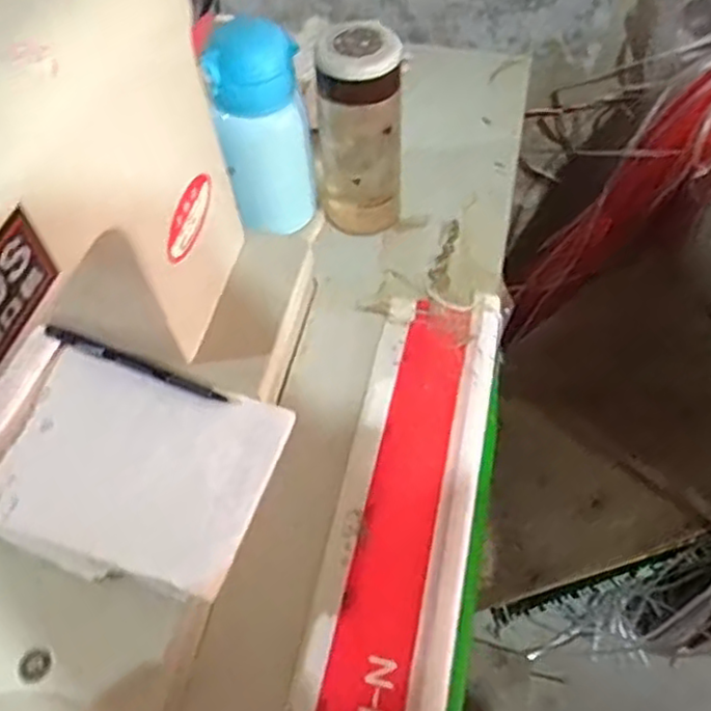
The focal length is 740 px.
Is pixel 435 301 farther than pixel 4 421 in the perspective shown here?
Yes

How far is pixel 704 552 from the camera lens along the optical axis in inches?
34.13

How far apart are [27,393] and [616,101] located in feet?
2.554

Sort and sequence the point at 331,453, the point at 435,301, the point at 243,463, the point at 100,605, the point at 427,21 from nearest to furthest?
the point at 100,605 → the point at 243,463 → the point at 331,453 → the point at 435,301 → the point at 427,21

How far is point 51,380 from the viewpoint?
49.5cm

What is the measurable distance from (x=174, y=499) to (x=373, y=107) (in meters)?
0.324

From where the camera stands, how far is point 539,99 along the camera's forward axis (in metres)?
0.940

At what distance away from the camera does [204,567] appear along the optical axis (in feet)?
1.414

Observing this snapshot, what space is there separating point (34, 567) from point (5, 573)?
17mm

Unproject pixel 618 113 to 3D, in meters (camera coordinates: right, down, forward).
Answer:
(0.338, -0.311, 0.933)

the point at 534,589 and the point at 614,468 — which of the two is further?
the point at 534,589

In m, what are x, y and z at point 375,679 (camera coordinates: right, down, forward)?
(0.012, 0.191, 0.445)

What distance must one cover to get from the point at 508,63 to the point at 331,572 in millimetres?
560

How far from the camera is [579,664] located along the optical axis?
3.534ft

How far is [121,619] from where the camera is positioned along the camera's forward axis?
0.421 meters

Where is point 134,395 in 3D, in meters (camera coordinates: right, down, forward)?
(-0.146, 0.026, 0.488)

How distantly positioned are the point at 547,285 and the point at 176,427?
0.714 meters

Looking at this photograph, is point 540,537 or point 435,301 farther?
point 540,537

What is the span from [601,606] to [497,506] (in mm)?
208

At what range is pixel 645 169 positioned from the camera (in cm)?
84.9

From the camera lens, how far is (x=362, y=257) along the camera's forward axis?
2.044ft

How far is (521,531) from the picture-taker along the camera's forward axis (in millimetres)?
1053

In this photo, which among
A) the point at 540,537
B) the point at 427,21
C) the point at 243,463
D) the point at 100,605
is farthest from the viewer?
the point at 540,537
